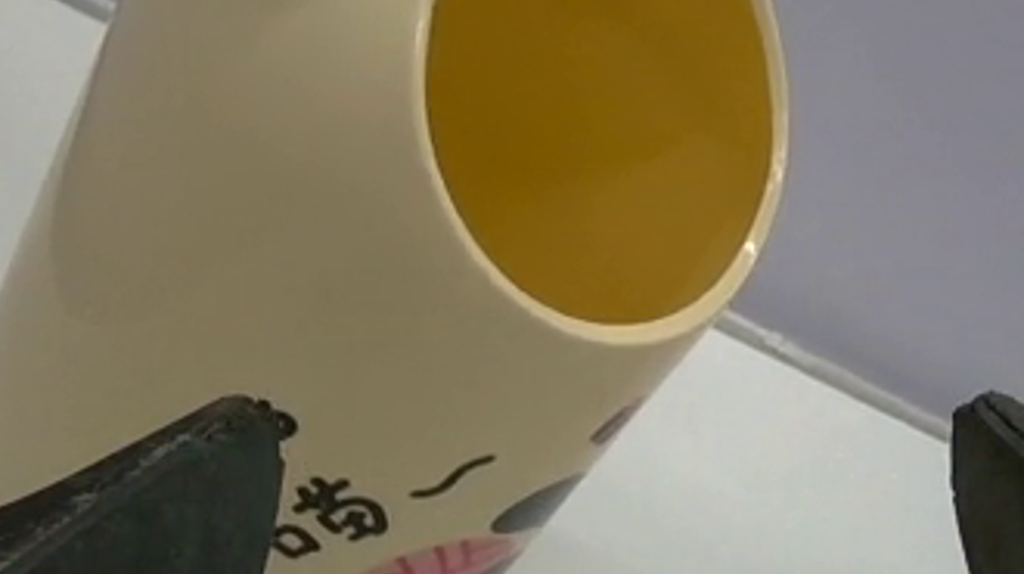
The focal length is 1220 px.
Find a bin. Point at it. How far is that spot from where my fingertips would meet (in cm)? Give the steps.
Where the fingertips would meet: at (615, 418), depth ≈ 14.9 cm
Bin: at (252, 361), depth ≈ 30.2 cm
Ahead = object depth - fingertip depth = 30.2 - 14.9 = 15.3 cm
Right of the fingertips ≈ -9.6 cm
Down from the fingertips ≈ 0.3 cm
Total distance = √(ahead² + right² + down²) = √(15.3² + (-9.6)² + 0.3²) = 18.1 cm
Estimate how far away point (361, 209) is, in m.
0.276
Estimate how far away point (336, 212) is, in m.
0.278
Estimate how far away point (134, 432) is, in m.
0.323
